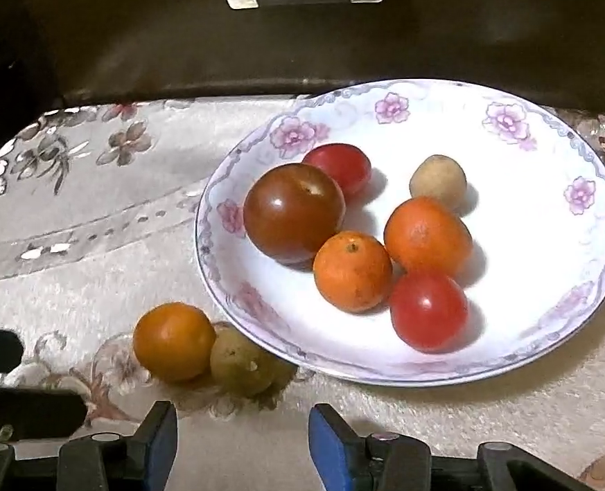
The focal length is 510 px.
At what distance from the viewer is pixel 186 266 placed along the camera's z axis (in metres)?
0.244

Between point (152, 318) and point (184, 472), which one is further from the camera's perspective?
point (152, 318)

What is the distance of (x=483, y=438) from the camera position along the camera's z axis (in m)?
0.160

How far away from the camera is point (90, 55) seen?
0.342 m

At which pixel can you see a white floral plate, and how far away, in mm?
(581, 245), 186 mm

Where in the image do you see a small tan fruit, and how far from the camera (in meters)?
(241, 361), 0.179 meters

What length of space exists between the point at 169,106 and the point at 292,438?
0.248 m

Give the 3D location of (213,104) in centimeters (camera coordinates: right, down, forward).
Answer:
(-5.8, -9.4, 33.0)

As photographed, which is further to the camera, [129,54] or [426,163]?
[129,54]

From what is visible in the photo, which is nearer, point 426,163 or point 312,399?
point 312,399

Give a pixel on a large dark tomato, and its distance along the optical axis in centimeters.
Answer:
[293,211], 19.9 centimeters

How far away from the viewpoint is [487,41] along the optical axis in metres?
0.258

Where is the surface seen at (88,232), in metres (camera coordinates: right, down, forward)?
(-0.121, -0.009, 0.273)

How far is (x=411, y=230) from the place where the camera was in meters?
0.188

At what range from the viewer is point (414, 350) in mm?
177

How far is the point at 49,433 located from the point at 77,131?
267mm

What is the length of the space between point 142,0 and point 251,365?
0.253m

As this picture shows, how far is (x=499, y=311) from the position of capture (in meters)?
0.186

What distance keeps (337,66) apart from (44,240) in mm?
204

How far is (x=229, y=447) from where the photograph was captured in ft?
0.575
